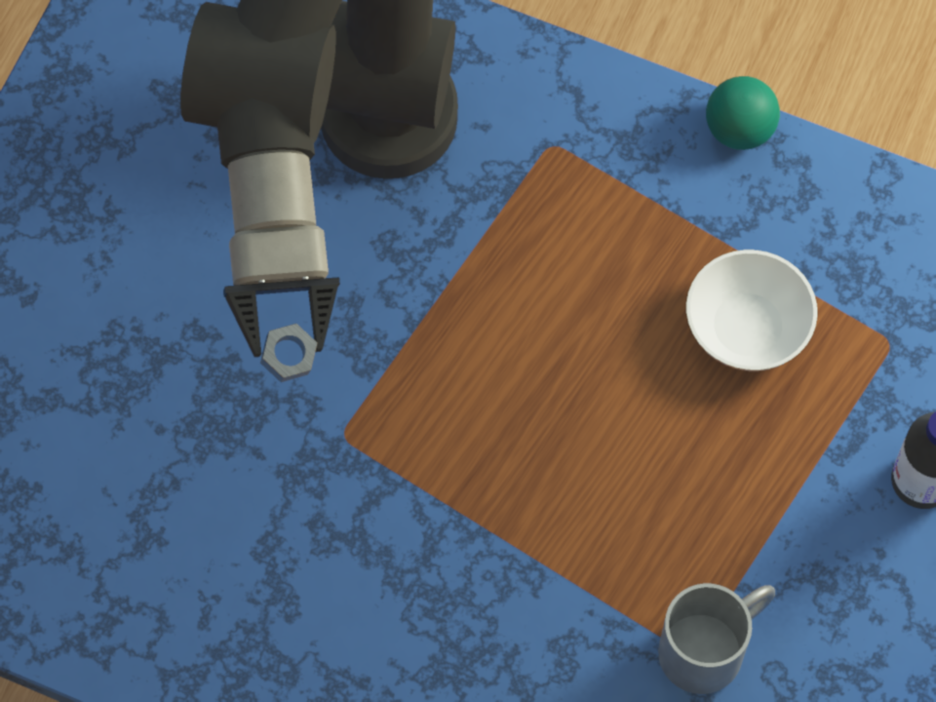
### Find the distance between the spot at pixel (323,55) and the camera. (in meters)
Approximately 2.30 meters.

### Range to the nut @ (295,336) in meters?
Looks like 2.29 meters.

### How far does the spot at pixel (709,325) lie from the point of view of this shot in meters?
Around 2.61 meters.

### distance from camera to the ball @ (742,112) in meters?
It's about 2.63 meters away.

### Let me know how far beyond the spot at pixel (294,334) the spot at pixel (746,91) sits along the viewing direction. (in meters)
0.35 meters farther.

